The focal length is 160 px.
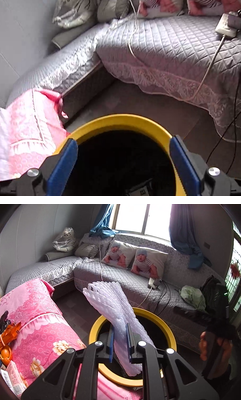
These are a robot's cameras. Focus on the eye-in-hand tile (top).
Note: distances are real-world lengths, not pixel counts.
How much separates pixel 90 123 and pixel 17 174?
0.688 ft

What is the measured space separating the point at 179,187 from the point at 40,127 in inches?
18.00

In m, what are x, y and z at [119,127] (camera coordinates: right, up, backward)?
(-0.001, -0.052, -0.283)

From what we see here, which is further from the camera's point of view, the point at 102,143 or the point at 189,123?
the point at 189,123

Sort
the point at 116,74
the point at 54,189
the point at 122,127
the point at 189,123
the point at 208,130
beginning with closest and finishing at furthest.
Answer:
the point at 54,189, the point at 122,127, the point at 208,130, the point at 189,123, the point at 116,74

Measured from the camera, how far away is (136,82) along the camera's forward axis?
0.878 meters

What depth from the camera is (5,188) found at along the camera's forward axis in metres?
0.061

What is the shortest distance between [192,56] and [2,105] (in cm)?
216.9

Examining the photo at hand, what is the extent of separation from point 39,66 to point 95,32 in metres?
0.712

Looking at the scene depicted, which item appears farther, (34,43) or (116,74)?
(34,43)

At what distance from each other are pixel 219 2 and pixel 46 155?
3.057 feet

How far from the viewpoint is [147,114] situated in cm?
97.4

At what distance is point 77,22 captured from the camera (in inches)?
65.52

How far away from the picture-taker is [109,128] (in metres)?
0.294

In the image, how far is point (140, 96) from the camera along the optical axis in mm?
1122

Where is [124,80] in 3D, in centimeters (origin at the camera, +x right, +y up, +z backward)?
(2.2, 11.4, -105.2)

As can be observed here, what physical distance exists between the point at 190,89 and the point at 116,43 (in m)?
0.508

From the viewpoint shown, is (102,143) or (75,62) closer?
(102,143)

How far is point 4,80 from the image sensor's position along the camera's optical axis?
1.652 metres

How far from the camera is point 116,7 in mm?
1320

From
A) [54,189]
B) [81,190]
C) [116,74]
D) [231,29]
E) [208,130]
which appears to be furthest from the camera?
[116,74]

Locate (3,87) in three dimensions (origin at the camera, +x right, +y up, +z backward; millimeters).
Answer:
(-1488, 133, -1661)

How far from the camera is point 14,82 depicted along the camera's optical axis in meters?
1.741
